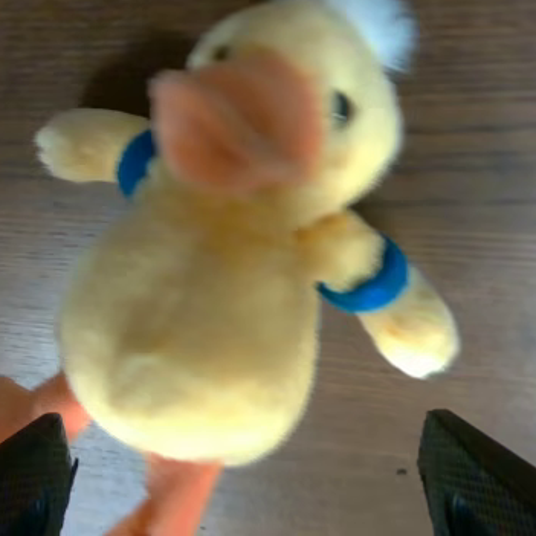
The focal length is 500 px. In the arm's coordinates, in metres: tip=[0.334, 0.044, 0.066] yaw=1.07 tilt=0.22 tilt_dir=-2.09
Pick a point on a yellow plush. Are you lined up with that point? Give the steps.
Yellow plush: pixel (190, 319)
Spot straight below the gripper: (256, 403)
Gap right in the image ≈ -0.015 m
Gap up in the image ≈ 0.016 m
Image right, in the arm's axes = (cos(yaw), sin(yaw)) = (cos(1.07), sin(1.07)) = (0.480, 0.877)
Image up, in the arm's axes = (-sin(yaw), cos(yaw)) = (-0.877, 0.480)
Move = gap right × image right + gap up × image up = -0.015 × (0.480, 0.877) + 0.016 × (-0.877, 0.480) = (-0.021, -0.005) m
Target = tip + move = (0.334, 0.044) + (-0.021, -0.005) = (0.313, 0.039) m
Length of the move = √((-0.021)² + (-0.005)²) = 0.022 m
Lined up (within 0.02 m)? 0.022 ≥ 0.02, so no
